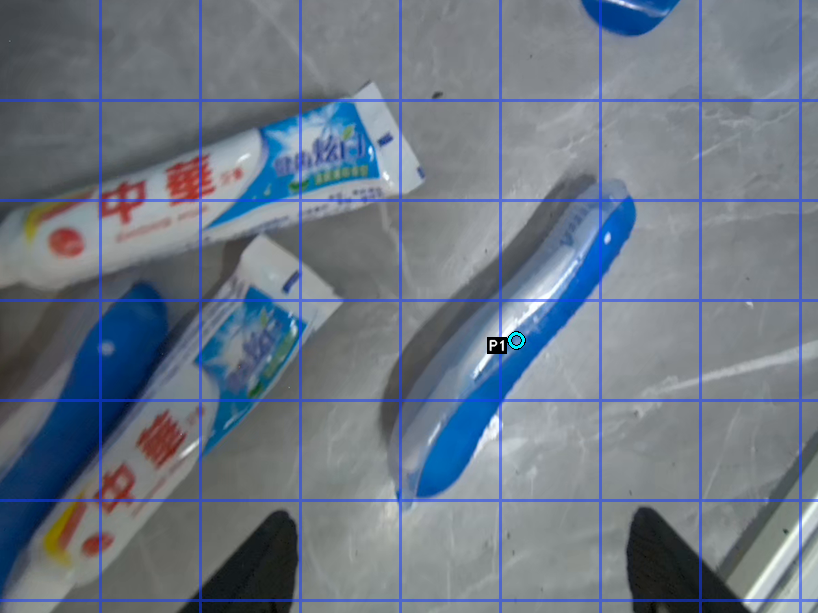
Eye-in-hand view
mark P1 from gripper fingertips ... 0.05 m
